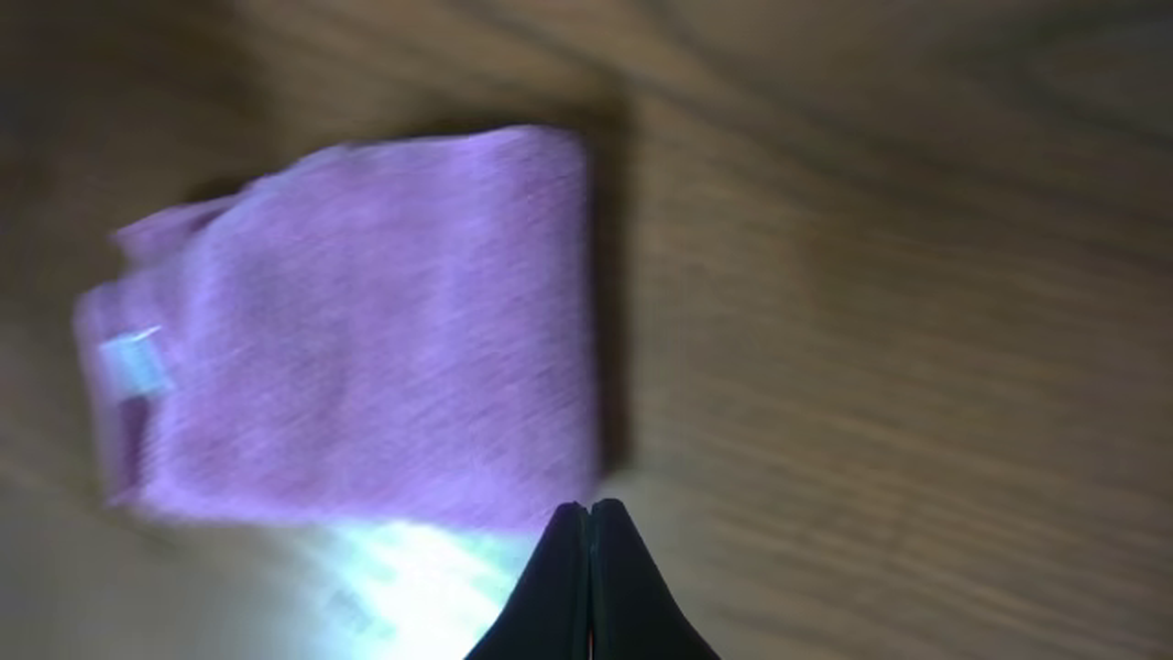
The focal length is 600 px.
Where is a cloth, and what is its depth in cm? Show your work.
Position in the image: (336, 336)
Opposite edges: (327, 149), (342, 519)
Apparent size = √((342 - 327)² + (519 - 149)²) = 370 px
Actual size ≈ 11.4 cm
Distance from the camera = focal length · actual size / apparent size = 600 · 11.4 / 370 = 18.5 cm
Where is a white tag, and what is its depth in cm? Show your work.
Position in the image: (132, 360)
Opposite edges: (127, 335), (141, 395)
Apparent size = √((141 - 127)² + (395 - 335)²) = 62 px
Actual size ≈ 2.2 cm
Distance from the camera = focal length · actual size / apparent size = 600 · 2.2 / 62 = 21.3 cm
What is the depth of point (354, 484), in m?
0.180
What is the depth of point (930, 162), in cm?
18.1
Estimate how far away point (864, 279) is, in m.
0.186
